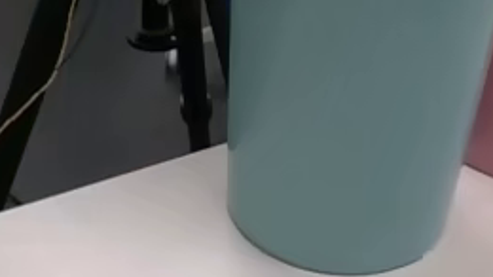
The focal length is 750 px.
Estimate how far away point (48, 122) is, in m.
2.053
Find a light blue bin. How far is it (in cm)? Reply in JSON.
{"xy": [365, 21], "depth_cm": 35.2}
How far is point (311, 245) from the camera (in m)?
0.438
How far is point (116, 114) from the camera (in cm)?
211.6
